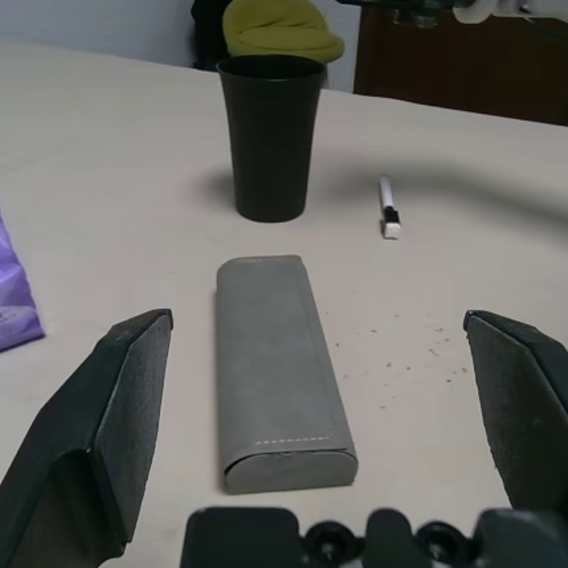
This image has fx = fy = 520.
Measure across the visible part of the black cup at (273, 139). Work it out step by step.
Physical span ≈ 13.3 cm
Endpoints: (270, 56), (276, 222)
Span in pixels = sqrt((276 - 270)^2 + (222 - 56)^2) = 166 px
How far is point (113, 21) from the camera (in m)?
1.89
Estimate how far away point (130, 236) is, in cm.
40.9
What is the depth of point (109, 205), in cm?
45.3
